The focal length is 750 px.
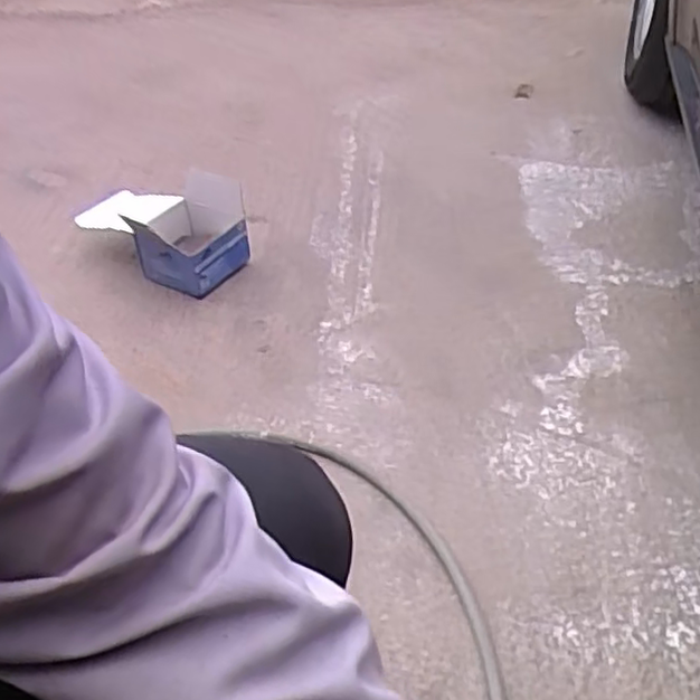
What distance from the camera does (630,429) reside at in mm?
958

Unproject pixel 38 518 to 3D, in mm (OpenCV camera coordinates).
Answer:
(-116, 63, 278)

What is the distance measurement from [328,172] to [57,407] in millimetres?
1299

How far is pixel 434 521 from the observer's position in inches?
33.43

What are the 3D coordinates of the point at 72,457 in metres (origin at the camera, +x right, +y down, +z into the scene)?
(-0.103, 0.040, 0.277)

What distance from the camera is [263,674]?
1.032 ft

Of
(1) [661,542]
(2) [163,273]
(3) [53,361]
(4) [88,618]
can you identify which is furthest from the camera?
(2) [163,273]

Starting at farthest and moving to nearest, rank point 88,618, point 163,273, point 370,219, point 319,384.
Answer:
point 370,219 > point 163,273 > point 319,384 > point 88,618

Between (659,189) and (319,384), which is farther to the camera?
(659,189)

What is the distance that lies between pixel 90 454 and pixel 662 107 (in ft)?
5.356

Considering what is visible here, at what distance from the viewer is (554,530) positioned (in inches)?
33.08

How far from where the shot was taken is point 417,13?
2.326 meters

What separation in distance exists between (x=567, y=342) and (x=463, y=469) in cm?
30.3

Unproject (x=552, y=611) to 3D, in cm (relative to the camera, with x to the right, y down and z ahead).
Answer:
(20.7, 26.6, 76.1)

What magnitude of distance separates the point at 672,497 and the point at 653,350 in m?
0.286

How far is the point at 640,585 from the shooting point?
779 millimetres

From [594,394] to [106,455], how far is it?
0.835 metres

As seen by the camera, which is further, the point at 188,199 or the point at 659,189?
the point at 659,189

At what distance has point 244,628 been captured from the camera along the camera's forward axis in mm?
316

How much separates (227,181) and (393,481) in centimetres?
63.0

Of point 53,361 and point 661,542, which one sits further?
point 661,542

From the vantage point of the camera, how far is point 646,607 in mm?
761

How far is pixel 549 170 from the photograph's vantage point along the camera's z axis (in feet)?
4.936
